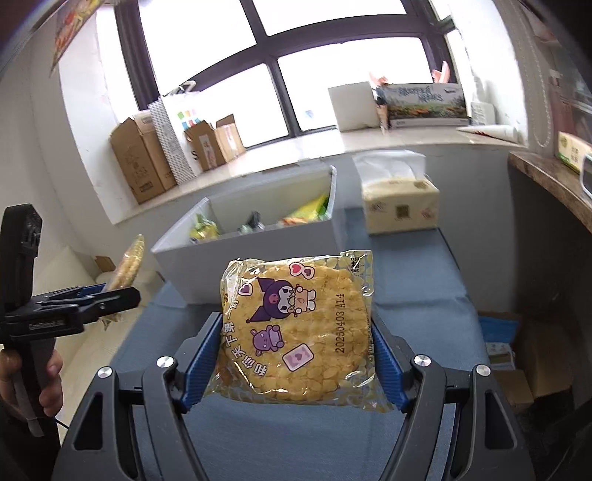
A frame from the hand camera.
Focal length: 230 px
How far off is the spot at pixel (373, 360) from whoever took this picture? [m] about 0.090m
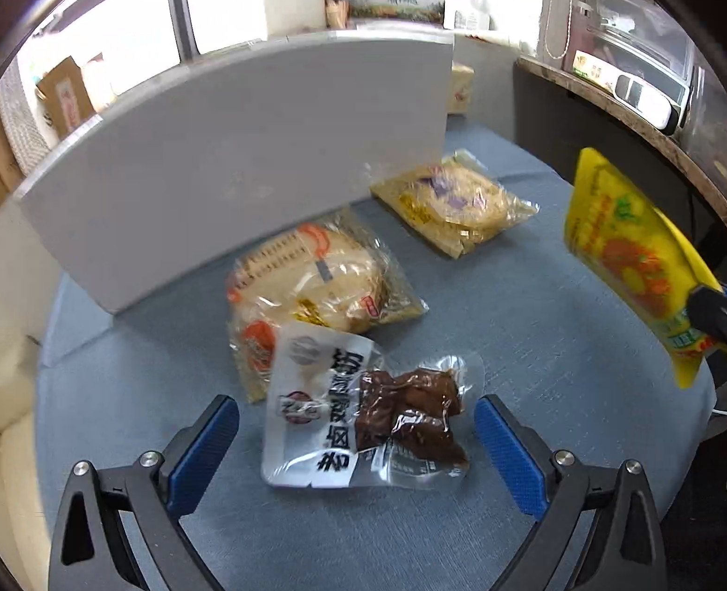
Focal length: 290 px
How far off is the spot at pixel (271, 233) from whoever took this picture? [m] about 0.186m
